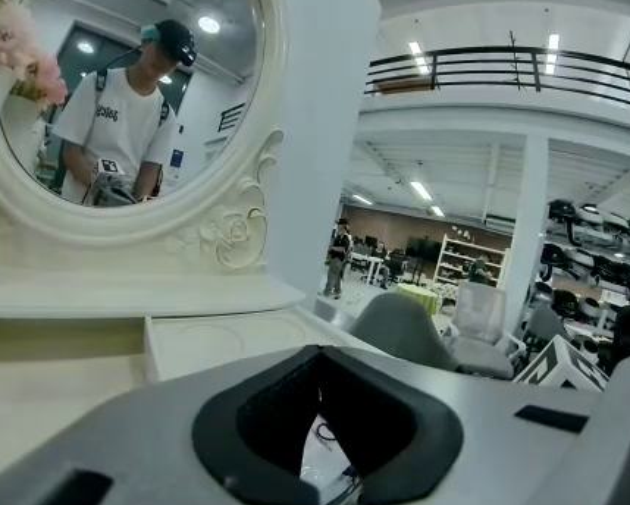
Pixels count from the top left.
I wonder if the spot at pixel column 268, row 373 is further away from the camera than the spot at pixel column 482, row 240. No.
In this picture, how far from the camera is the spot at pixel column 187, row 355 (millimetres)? 215 mm.
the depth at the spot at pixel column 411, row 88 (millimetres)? 2392 mm.
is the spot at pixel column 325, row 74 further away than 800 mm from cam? No.
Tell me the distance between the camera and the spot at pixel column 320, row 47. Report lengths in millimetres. 468 mm.
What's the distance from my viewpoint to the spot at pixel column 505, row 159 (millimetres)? 2304 mm.
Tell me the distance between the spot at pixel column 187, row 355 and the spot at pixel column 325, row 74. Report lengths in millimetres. 709 mm.
